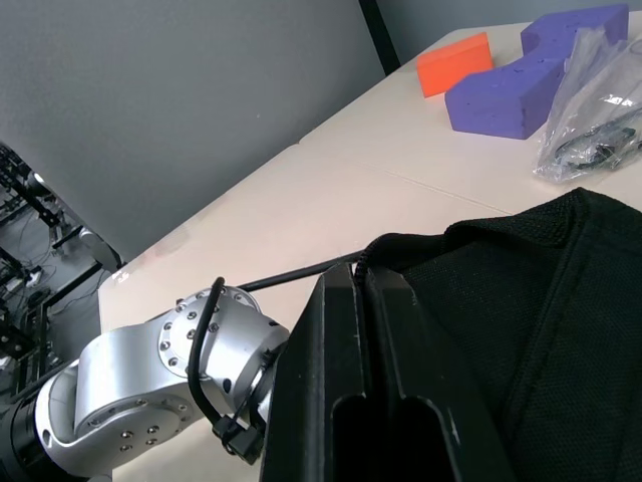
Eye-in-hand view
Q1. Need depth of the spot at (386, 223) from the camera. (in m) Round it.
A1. Roughly 0.40 m from the viewpoint.

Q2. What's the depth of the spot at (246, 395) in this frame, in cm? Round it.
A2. 20 cm or so.

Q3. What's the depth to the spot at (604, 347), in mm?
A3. It's roughly 81 mm from the lens.

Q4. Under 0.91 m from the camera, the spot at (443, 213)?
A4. yes

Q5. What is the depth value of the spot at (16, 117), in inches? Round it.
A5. About 21 in from the camera.

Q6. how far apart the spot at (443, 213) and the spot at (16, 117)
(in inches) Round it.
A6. It's about 22 in.

